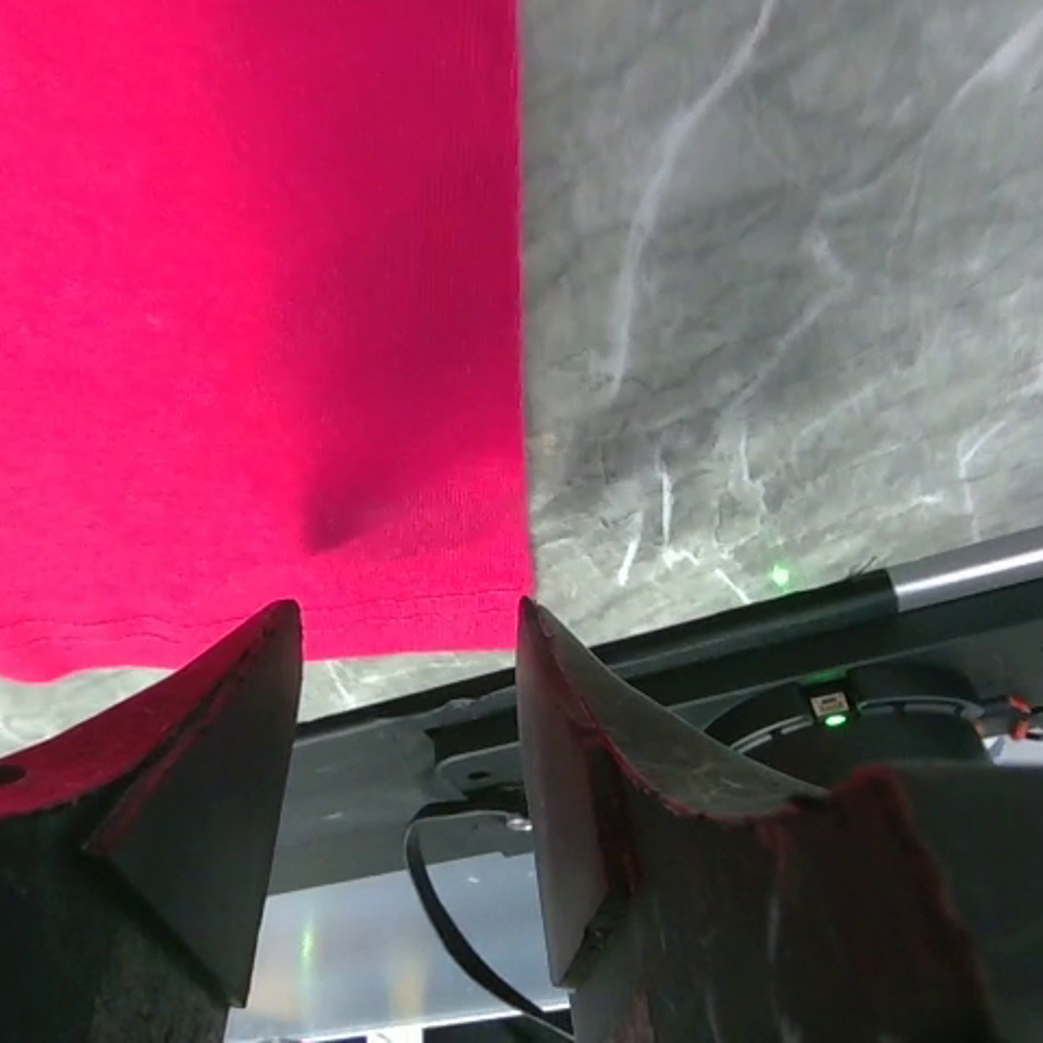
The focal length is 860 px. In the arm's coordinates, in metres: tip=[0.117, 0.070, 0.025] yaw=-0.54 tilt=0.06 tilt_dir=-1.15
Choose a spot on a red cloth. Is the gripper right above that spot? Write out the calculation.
Red cloth: pixel (122, 298)
Going straight down, the gripper lands at: (404, 541)
Gap right in the image ≈ -0.036 m
Gap up in the image ≈ 0.058 m
Image right, in the arm's axes = (cos(yaw), sin(yaw)) = (cos(-0.54), sin(-0.54)) = (0.858, -0.514)
Image up, in the arm's axes = (-sin(yaw), cos(yaw)) = (0.514, 0.858)
Move = gap right × image right + gap up × image up = -0.036 × (0.858, -0.514) + 0.058 × (0.514, 0.858) = (-0.001, 0.068) m
New position = tip + move = (0.117, 0.070) + (-0.001, 0.068) = (0.116, 0.138) m
Distance to move = √((-0.001)² + 0.068²) = 0.068 m
Lined up (within 0.02 m)? 0.068 ≥ 0.02, so no
